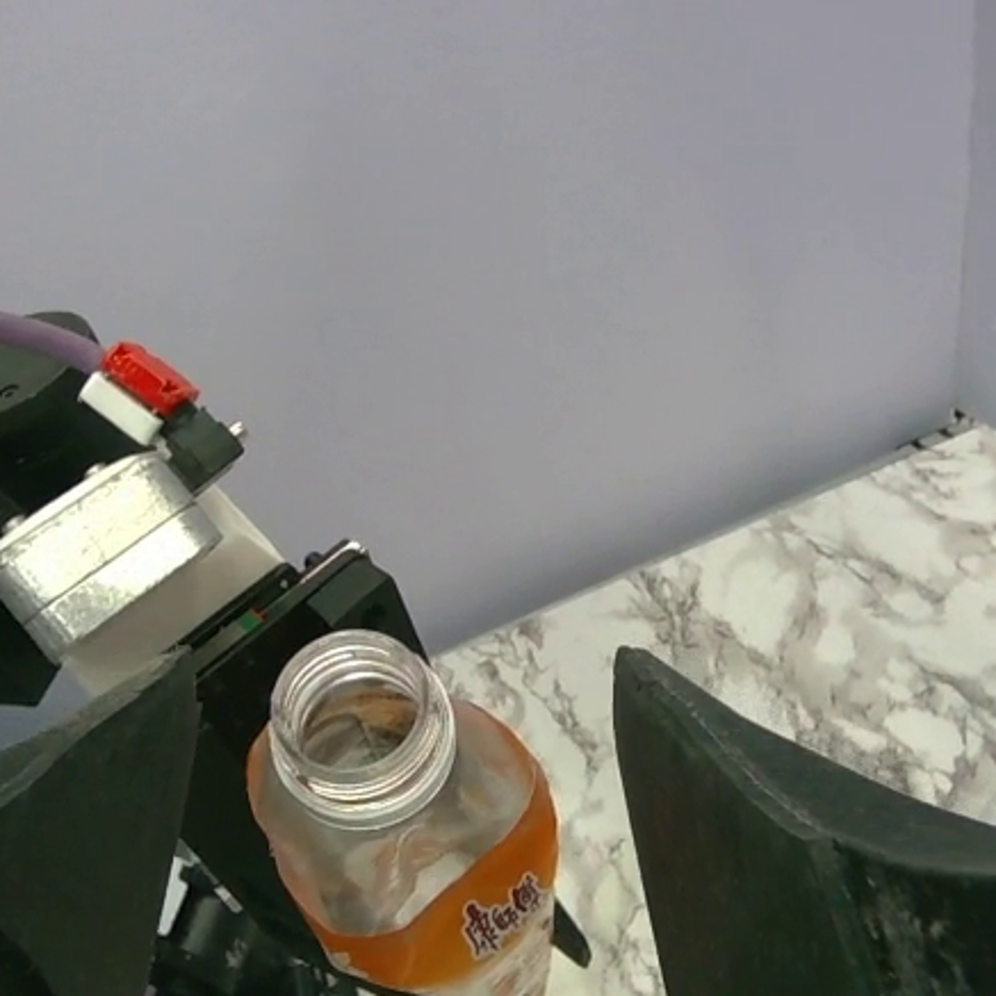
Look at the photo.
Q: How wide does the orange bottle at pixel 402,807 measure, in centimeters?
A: 6.9
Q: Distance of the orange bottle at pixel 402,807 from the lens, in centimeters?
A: 15.3
